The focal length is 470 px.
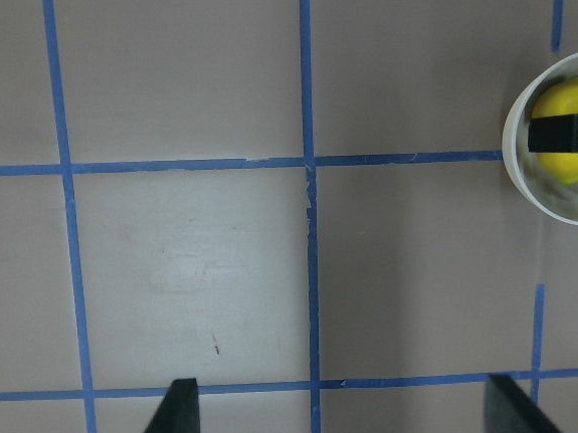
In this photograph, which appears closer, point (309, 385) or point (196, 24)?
point (196, 24)

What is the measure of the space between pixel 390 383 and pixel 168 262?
271mm

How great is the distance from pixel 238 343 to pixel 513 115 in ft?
1.150

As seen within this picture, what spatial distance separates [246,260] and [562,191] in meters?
0.327

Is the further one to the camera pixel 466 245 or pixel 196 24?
pixel 466 245

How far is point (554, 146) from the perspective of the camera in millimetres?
393

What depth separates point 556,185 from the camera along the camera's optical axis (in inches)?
18.04

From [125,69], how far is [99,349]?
0.288m

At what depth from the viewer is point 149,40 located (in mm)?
449

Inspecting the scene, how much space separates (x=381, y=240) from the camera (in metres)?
0.481

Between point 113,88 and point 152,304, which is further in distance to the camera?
point 152,304

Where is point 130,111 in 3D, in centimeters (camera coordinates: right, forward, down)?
(-15.4, 45.9, -10.3)

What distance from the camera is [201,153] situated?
46.6cm

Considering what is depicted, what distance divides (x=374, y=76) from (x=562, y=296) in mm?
309

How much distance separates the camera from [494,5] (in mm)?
446

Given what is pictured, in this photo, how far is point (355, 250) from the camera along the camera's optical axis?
0.483 m

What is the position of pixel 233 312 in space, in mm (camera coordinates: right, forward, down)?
(-58, 492, 102)

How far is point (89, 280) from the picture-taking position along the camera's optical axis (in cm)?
48.6

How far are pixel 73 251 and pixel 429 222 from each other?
1.199ft

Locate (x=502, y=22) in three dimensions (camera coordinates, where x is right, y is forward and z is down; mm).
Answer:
(207, 448, -189)

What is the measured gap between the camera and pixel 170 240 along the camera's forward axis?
18.89 inches
